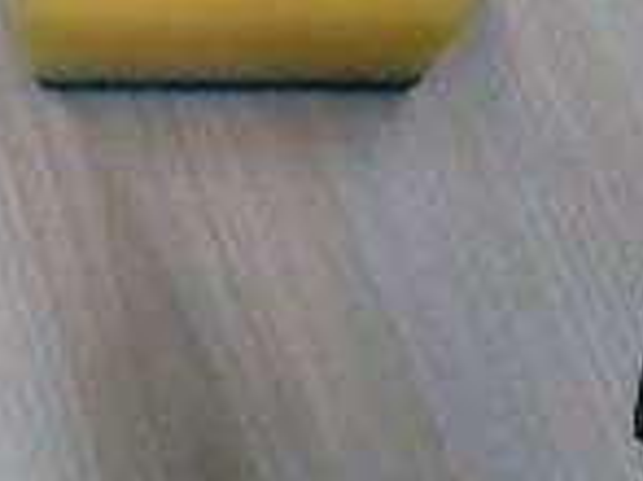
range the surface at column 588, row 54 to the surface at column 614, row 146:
0.7 in
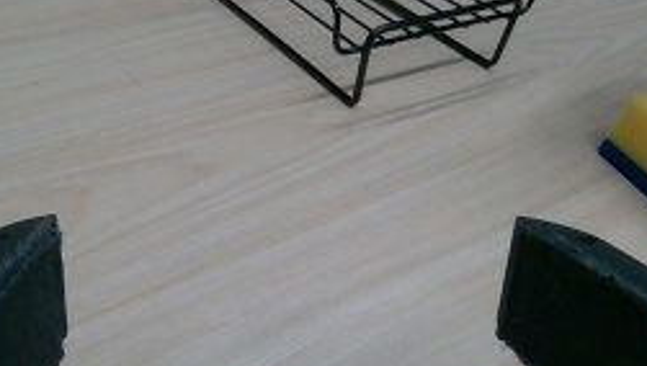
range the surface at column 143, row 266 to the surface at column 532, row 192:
7.0 in
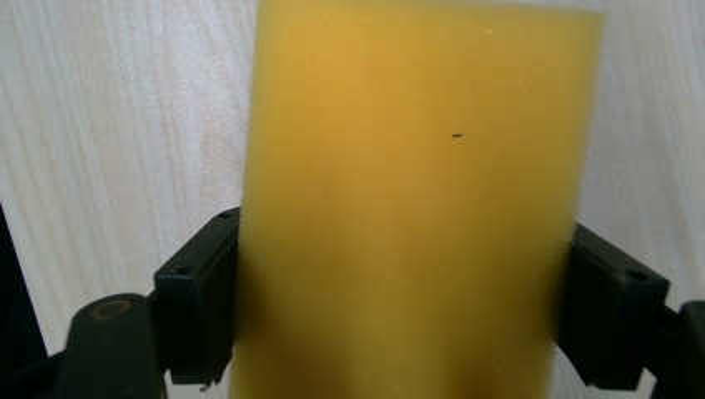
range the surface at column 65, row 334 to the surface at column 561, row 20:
6.1 in
